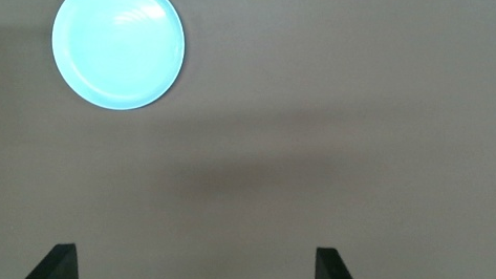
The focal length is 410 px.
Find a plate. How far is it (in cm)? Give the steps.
Position in the image: (117, 37)
Endpoints: (52, 42), (184, 42)
Size in pixels = 184 - 52 = 132 px
Real size ≈ 18.5 cm
Depth = focal length × real size / size in pixels = 410 × 18.5 / 132 = 57.5 cm
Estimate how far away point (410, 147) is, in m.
0.61
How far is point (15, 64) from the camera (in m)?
0.59
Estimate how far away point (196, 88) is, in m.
0.59
